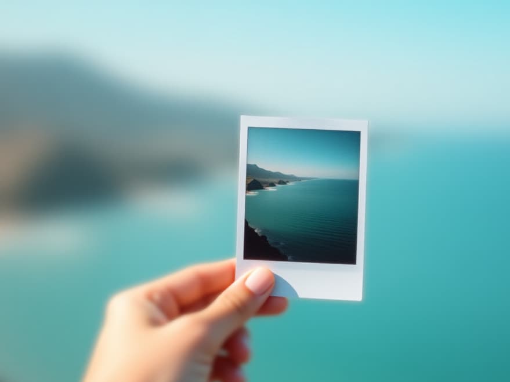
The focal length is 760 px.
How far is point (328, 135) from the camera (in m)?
0.444
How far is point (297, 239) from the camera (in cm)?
44.9
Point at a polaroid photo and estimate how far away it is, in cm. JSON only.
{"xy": [303, 204], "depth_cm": 46.1}
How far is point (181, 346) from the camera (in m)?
0.375
